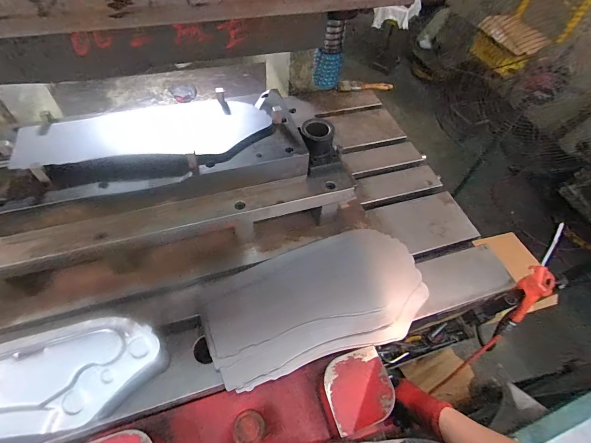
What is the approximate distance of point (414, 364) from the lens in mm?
1642

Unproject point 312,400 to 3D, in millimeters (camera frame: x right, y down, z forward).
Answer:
(32, 349, 615)

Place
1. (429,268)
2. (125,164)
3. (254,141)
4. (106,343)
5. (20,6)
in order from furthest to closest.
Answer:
(429,268), (254,141), (125,164), (106,343), (20,6)

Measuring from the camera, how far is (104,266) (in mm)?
625

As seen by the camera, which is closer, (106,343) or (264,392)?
(106,343)

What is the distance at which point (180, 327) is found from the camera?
611 millimetres

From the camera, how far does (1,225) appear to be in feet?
1.719

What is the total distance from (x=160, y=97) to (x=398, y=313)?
1413 millimetres

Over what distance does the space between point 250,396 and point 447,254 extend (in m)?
0.553

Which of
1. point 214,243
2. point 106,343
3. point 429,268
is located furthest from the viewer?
point 429,268

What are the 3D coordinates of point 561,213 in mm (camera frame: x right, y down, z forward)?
(1827, -52, 2165)

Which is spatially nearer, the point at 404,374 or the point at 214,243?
the point at 214,243

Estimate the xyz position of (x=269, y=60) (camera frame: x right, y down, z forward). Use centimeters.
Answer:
(-10.4, -63.4, 124.1)

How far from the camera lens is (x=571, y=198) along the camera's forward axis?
2039mm

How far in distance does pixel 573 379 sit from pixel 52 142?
166.8 centimetres

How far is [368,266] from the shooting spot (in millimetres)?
688

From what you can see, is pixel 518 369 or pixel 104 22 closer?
pixel 104 22

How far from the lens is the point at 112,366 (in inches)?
18.24

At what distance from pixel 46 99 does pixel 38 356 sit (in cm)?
112.3

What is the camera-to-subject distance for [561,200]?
2104 millimetres

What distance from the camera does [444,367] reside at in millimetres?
1638

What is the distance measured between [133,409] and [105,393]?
0.145 meters

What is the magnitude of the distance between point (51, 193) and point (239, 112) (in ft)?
1.196
